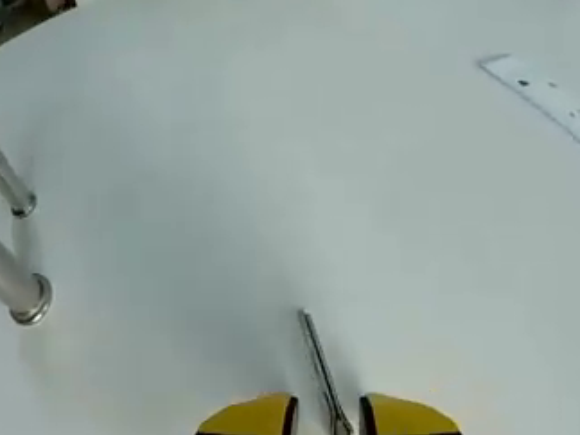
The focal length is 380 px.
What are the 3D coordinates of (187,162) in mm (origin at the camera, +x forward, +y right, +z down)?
(203, -56, -30)

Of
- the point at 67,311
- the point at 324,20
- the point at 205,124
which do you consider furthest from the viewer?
the point at 324,20

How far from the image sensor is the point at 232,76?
259 millimetres

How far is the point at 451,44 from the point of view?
0.292 meters

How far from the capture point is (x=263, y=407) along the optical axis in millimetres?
98

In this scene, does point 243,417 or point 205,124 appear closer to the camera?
point 243,417

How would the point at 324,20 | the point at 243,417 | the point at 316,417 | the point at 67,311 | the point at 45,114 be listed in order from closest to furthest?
the point at 243,417 → the point at 316,417 → the point at 67,311 → the point at 45,114 → the point at 324,20

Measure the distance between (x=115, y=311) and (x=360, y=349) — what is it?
10.3 cm

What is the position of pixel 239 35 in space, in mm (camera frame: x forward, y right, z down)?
(304, -45, -159)

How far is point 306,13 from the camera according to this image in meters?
0.330

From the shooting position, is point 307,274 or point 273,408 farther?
point 307,274

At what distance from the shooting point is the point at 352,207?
180 millimetres

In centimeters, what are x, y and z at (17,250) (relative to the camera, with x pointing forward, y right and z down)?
(17.1, -15.2, 1.7)

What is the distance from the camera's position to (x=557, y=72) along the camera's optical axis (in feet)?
0.895

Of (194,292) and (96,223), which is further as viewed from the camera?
(96,223)

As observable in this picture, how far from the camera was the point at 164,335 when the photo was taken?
14.3 centimetres

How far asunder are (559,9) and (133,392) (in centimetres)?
68.0

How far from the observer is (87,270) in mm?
162

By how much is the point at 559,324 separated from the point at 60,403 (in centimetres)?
21.9

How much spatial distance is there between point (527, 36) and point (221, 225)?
379 mm

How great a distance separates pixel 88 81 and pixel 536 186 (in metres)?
0.337

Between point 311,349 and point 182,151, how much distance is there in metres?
0.133

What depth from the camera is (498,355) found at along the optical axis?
13.0 centimetres
